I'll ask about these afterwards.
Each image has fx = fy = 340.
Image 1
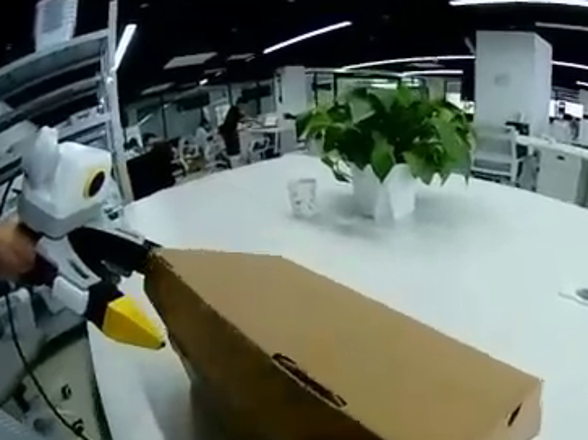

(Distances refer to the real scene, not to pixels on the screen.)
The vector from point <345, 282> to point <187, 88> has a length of 6.87 meters.
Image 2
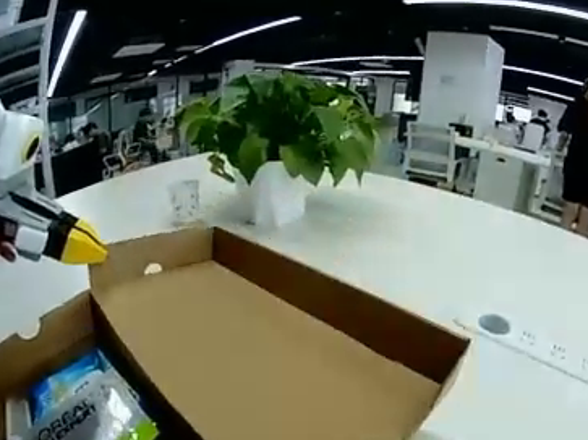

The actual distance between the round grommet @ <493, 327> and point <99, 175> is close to 2.89 meters.
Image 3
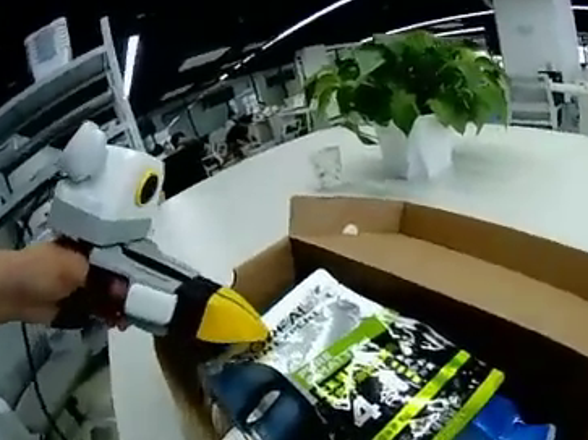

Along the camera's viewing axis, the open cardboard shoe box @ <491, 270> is 0.26 meters out.
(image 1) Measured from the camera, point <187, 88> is 6.33 meters away.
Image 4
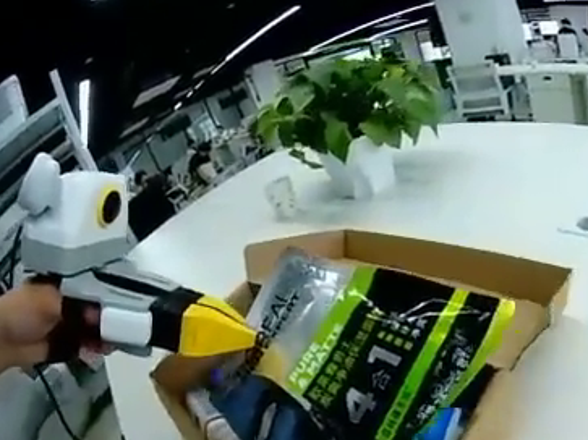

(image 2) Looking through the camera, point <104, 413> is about 0.17 meters away.
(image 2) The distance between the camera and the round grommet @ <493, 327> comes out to 0.34 meters.
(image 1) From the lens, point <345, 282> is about 0.49 meters away.
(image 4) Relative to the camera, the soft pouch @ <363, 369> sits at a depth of 0.13 meters.
